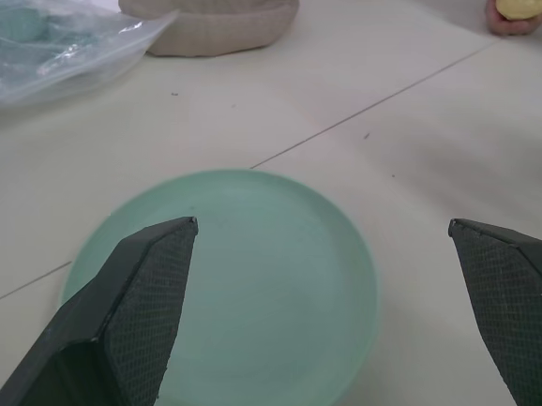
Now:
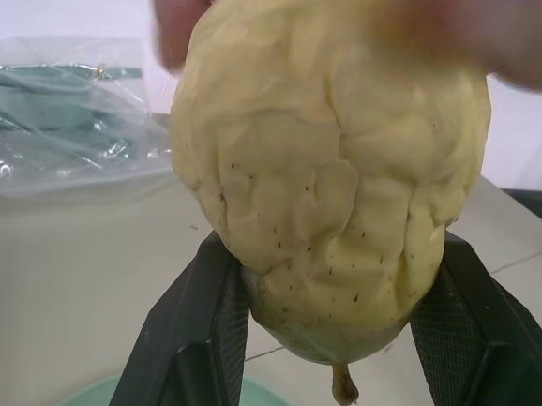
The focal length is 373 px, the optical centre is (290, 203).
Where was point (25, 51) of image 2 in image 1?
out of view
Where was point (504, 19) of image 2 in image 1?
out of view
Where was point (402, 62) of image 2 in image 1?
out of view
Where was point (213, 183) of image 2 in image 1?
out of view
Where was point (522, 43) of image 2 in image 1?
out of view
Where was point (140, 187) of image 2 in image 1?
[115, 72]
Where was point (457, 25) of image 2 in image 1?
out of view
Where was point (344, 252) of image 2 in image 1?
out of view
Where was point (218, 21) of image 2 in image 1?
out of view
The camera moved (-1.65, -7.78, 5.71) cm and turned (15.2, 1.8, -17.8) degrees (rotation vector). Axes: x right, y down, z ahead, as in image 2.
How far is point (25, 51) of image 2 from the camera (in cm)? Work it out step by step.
Match in image 1: out of view, so can't triangulate
Depth ≈ 41.8 cm
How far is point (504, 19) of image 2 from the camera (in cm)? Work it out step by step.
Match in image 1: out of view, so can't triangulate
Depth ≈ 6.7 cm
